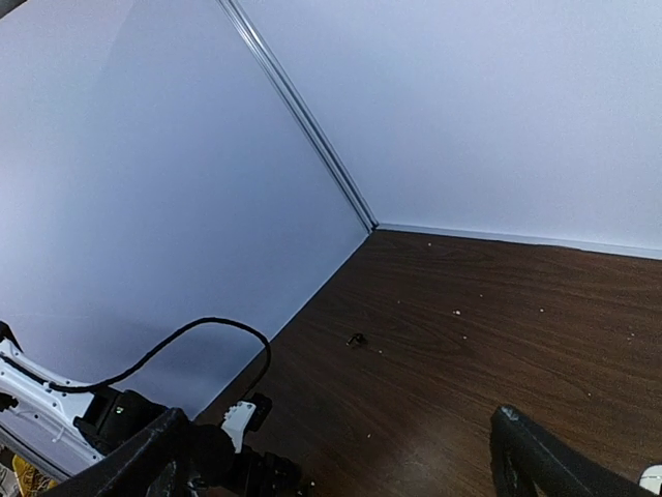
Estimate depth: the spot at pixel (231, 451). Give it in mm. Approx. 314mm
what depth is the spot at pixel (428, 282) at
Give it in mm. Approx. 633mm
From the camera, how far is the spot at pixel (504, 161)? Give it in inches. Approx. 20.5in
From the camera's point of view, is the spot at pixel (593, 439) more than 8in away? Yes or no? Yes
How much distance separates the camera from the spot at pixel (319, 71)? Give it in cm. Approx. 67.6cm
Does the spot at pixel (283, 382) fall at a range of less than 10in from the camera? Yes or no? No
